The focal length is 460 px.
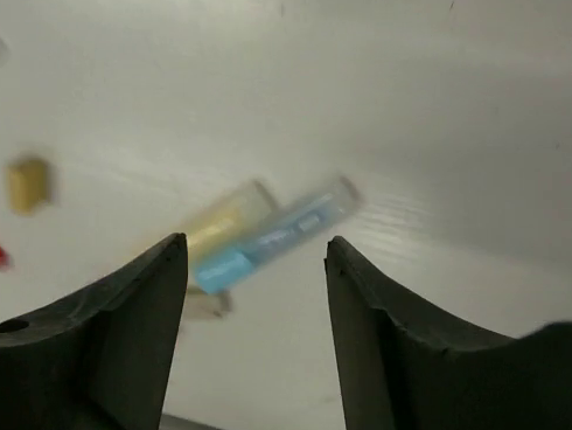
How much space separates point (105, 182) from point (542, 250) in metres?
0.270

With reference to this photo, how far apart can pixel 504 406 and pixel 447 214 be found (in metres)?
0.237

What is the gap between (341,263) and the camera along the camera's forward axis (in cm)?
12.0

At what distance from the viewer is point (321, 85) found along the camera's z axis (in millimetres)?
245

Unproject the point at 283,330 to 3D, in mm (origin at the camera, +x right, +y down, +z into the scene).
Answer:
(-2, 80, 326)

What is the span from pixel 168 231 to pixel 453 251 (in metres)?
0.180

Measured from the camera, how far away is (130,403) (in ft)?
0.316

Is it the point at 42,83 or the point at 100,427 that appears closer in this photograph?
the point at 100,427

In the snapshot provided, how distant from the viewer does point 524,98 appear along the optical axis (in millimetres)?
232

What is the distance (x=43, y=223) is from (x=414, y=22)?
0.896 feet

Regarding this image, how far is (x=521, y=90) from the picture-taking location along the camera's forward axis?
0.757 feet

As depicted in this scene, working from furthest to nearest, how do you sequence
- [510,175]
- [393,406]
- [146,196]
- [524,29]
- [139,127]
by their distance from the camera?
[146,196], [139,127], [510,175], [524,29], [393,406]

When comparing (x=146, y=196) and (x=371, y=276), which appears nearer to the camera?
(x=371, y=276)

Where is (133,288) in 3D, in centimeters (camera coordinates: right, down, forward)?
(-3.3, 1.6, 9.8)

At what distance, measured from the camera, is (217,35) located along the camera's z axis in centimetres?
24.1

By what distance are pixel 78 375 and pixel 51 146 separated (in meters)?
0.257

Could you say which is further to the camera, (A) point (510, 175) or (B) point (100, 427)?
(A) point (510, 175)

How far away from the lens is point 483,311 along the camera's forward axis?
29.3cm

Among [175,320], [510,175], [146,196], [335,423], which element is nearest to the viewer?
[175,320]

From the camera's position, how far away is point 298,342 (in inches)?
12.96

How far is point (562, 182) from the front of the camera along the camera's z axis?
24.9 cm

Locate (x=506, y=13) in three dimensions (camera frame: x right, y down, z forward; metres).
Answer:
(0.106, -0.097, 0.216)

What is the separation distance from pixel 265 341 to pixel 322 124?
0.165 metres
